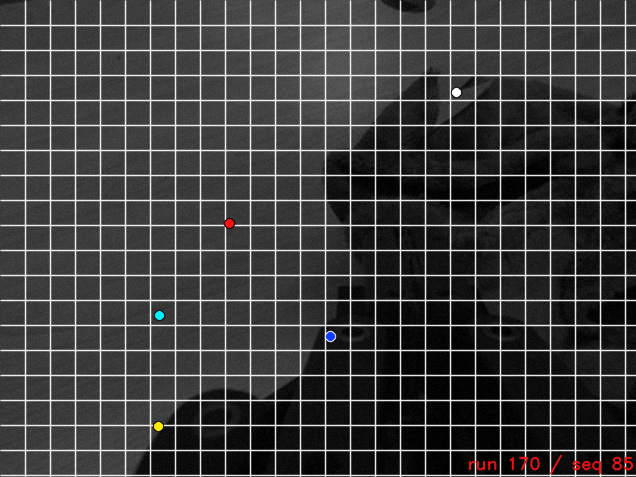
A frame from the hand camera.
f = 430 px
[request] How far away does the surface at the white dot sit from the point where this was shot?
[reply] Roughly 15.7 centimeters.
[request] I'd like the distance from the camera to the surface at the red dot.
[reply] Roughly 22.0 centimeters.
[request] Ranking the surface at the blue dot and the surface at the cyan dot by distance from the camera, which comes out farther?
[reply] The surface at the cyan dot.
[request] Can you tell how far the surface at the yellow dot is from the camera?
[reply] Roughly 16.9 centimeters.
